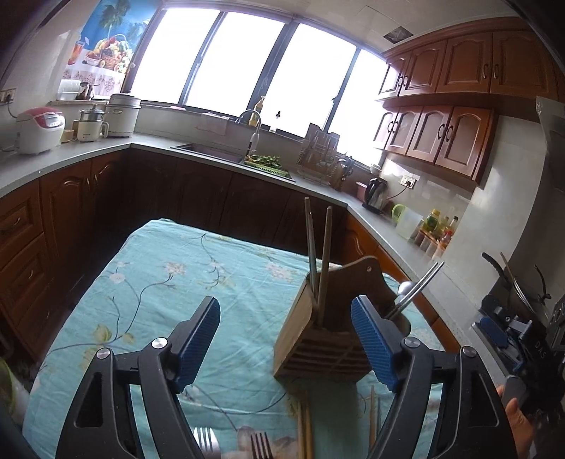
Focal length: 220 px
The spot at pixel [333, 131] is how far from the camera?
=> approx. 152 centimetres
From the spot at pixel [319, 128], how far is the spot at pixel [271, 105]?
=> approx. 41 centimetres
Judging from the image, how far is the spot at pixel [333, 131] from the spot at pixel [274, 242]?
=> approx. 98 centimetres
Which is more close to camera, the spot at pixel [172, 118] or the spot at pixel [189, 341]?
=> the spot at pixel [189, 341]
